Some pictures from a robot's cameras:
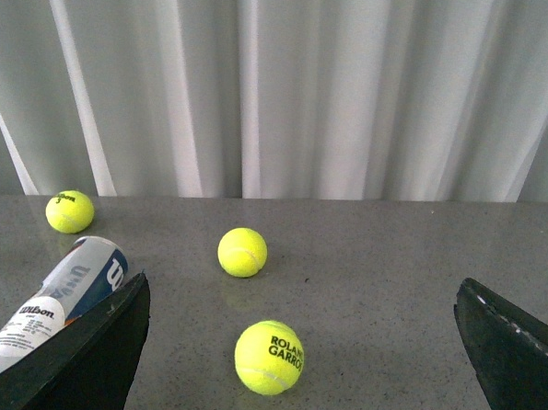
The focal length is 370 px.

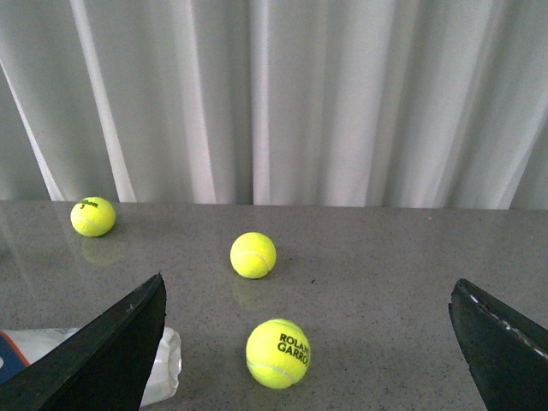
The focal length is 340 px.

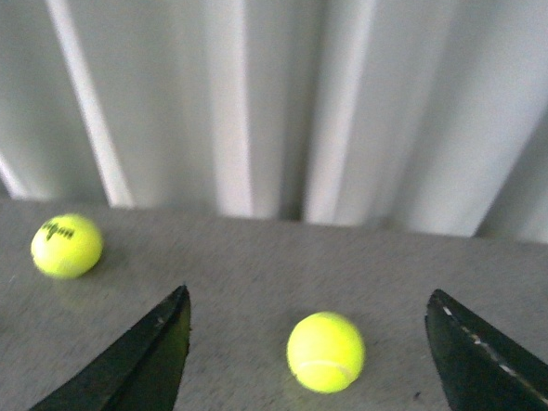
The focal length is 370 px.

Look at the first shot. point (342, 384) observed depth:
37.4 centimetres
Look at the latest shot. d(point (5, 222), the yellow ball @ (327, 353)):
45.1 centimetres
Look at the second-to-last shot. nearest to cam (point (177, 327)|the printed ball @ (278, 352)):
the printed ball @ (278, 352)
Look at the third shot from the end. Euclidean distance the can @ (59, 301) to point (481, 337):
40.1 centimetres
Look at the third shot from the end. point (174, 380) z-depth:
37.3 centimetres
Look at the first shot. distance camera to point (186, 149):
65.5 centimetres
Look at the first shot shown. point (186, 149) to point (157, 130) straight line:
6.9 centimetres
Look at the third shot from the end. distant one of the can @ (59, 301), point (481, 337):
the can @ (59, 301)
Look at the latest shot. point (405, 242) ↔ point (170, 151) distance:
33.1 centimetres
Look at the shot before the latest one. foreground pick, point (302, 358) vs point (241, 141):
point (302, 358)
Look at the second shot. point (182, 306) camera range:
46.2 centimetres
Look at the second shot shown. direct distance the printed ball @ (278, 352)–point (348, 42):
49.2 centimetres
